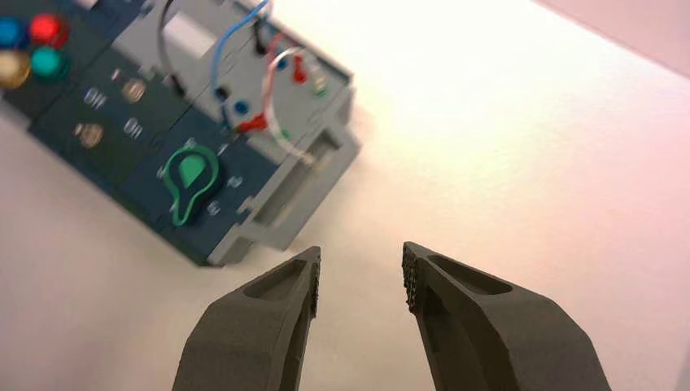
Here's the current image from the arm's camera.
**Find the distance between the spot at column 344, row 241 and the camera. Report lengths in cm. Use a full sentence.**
The z-distance from the camera to the spot at column 344, row 241 is 38.3 cm.

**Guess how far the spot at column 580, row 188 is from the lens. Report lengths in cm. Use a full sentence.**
From where the picture was taken, the spot at column 580, row 188 is about 40.4 cm away.

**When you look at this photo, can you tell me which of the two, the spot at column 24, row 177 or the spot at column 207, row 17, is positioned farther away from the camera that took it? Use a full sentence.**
Between the spot at column 24, row 177 and the spot at column 207, row 17, the one lying at greater depth is the spot at column 24, row 177.

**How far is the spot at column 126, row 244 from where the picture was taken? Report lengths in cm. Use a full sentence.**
The spot at column 126, row 244 sits 37.3 cm from the camera.

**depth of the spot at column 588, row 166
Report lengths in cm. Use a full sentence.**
The photo places the spot at column 588, row 166 at a depth of 40.9 cm.

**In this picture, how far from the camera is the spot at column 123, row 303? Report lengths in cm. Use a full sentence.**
The estimated depth of the spot at column 123, row 303 from the camera is 36.2 cm.

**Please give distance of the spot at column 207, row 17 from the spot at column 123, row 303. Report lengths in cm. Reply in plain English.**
Straight-line distance, the spot at column 207, row 17 to the spot at column 123, row 303: 30.5 cm.

